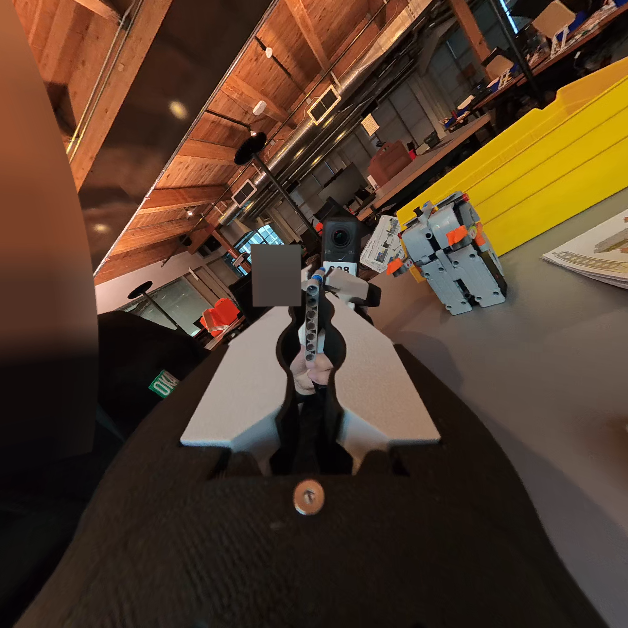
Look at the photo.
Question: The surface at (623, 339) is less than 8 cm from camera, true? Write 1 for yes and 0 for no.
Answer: 0

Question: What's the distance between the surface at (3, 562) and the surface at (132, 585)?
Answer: About 22.6 cm

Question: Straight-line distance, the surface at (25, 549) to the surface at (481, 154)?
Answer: About 68.8 cm

